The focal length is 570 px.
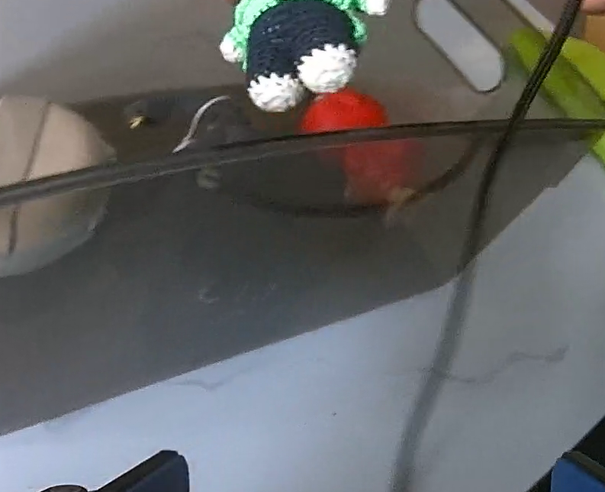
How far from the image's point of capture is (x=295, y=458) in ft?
0.784

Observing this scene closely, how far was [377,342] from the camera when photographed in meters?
0.292

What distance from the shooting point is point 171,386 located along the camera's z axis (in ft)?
0.794

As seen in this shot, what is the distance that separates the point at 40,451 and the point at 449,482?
7.43 inches

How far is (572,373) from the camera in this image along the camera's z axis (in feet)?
1.067

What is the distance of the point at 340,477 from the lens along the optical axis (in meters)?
0.240

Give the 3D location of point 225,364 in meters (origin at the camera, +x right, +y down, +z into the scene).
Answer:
(-0.036, 0.053, 0.257)

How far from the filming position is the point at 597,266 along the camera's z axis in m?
0.405

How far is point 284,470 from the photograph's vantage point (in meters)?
0.234

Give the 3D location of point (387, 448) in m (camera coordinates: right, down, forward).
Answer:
(0.039, 0.095, 0.257)

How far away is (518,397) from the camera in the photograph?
300mm

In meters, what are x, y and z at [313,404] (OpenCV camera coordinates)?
(0.004, 0.073, 0.258)

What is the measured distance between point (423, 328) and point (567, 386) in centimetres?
10.4

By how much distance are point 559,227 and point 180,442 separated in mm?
331

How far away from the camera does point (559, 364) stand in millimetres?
326
